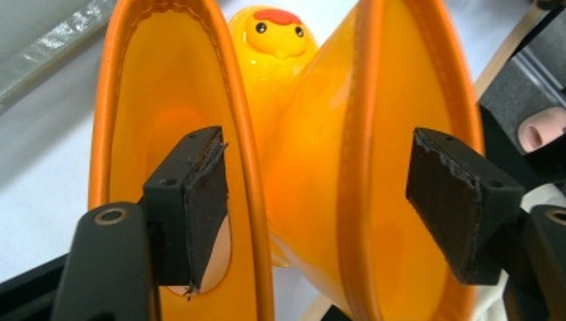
Tell me which of the point at (515, 96) and the point at (42, 318) sits nearer to the lens. Use a full sentence.
For the point at (515, 96) versus the point at (42, 318), closer to the camera is the point at (42, 318).
how much behind the point at (171, 238) is the point at (82, 5)
Use a full sentence.
Seen from the camera, the point at (82, 5) lies further off than the point at (171, 238) by about 19.8 centimetres.
the depth at the point at (194, 243)? Use a full sentence.
The point at (194, 243) sits 8.1 centimetres from the camera.
